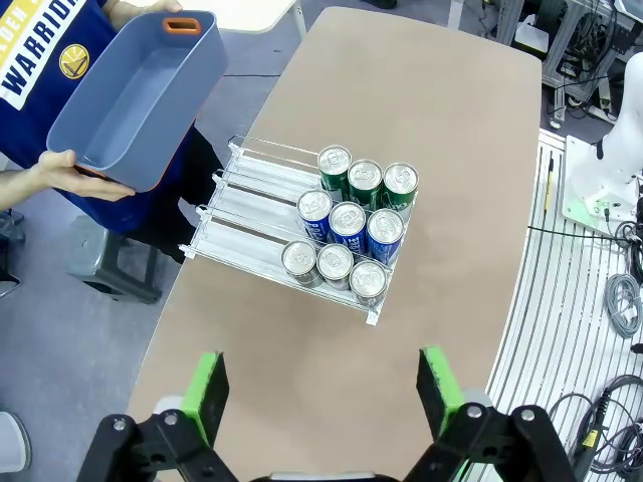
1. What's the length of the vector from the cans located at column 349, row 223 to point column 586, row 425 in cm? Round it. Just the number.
69
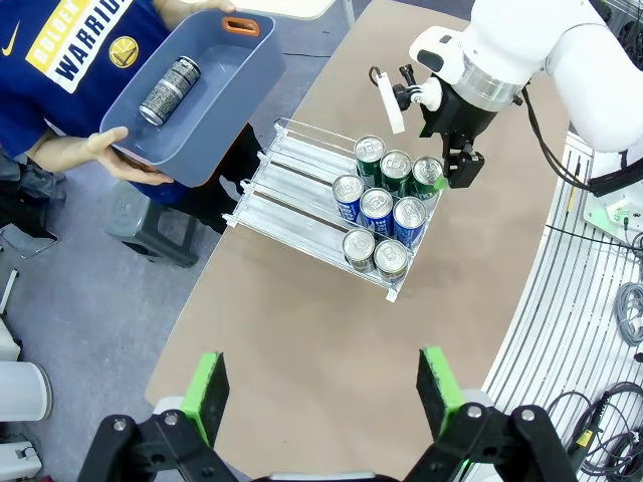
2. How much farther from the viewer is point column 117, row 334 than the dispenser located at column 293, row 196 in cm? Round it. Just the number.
97
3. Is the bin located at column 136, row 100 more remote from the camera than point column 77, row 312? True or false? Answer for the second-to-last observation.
False
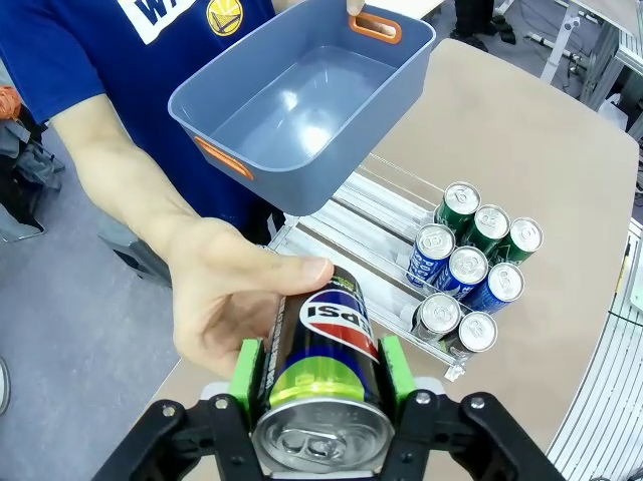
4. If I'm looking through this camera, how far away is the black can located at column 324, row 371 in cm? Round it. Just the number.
11
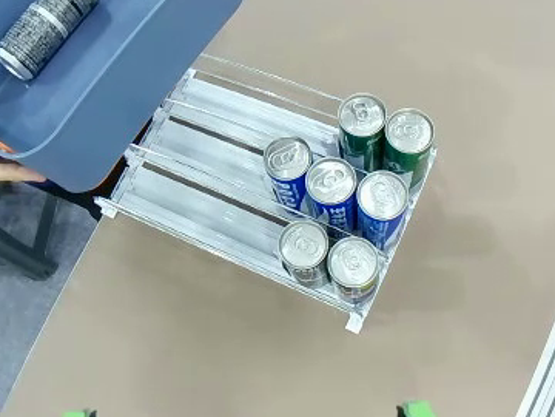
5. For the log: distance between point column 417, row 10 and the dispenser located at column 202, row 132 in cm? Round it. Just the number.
36
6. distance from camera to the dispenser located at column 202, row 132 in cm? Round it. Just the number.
75
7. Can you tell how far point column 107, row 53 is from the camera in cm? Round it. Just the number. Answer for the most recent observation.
52
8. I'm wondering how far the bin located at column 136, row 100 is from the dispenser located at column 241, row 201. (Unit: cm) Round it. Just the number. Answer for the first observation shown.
28
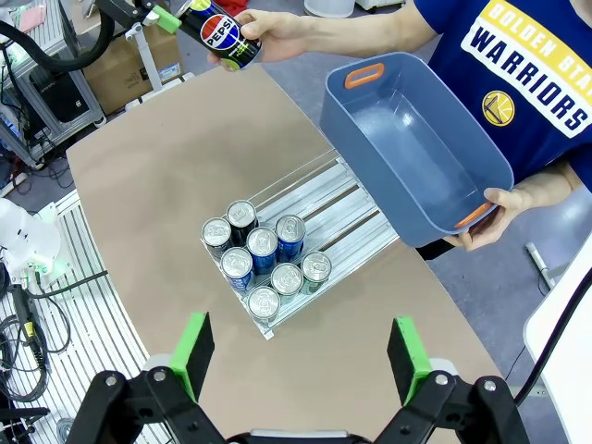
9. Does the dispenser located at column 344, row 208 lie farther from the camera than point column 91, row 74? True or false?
False
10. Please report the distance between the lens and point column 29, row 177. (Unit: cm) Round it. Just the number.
160
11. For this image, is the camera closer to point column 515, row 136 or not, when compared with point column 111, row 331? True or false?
True
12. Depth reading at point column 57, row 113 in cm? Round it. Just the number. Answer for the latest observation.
151
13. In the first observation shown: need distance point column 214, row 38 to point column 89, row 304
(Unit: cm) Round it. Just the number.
170
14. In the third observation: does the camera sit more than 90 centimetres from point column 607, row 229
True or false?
False
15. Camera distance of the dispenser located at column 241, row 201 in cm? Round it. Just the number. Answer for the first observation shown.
68
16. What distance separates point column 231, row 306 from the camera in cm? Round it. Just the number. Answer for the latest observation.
64
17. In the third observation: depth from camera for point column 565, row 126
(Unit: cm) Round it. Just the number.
67
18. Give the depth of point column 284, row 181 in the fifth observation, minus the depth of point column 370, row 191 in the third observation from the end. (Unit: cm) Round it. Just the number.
10
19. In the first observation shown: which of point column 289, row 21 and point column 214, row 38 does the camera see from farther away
point column 289, row 21
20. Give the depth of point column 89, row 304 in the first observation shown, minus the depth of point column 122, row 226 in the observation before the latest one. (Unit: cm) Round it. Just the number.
89
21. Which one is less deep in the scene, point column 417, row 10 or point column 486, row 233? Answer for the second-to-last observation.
point column 486, row 233
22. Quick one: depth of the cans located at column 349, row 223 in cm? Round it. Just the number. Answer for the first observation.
50
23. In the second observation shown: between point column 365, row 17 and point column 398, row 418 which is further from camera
point column 365, row 17
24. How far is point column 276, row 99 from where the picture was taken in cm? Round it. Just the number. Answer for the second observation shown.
194
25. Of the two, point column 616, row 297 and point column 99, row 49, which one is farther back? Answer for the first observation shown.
point column 616, row 297
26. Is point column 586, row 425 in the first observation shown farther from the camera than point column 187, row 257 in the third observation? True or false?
True
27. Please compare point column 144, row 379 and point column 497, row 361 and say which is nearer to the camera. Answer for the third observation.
point column 497, row 361
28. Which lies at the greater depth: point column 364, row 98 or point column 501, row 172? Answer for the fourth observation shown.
point column 501, row 172
